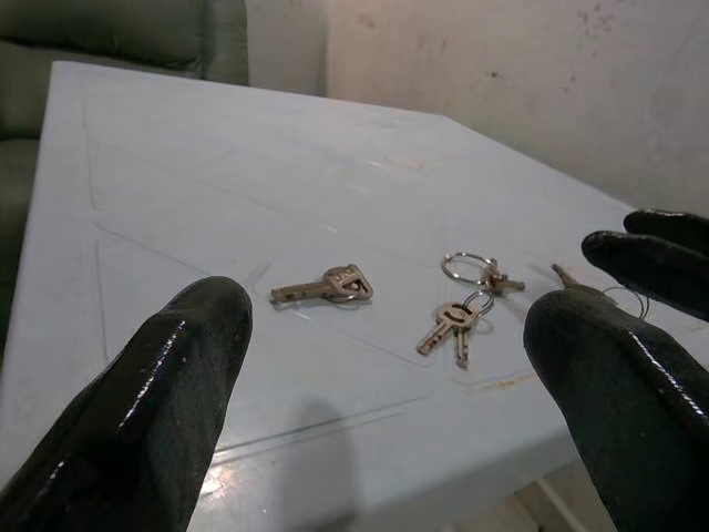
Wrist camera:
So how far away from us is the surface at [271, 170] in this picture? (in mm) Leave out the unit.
449
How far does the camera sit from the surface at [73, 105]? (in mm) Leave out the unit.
498
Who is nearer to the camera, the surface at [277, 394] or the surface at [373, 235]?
surface at [277, 394]
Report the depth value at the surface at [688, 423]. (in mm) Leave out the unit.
60
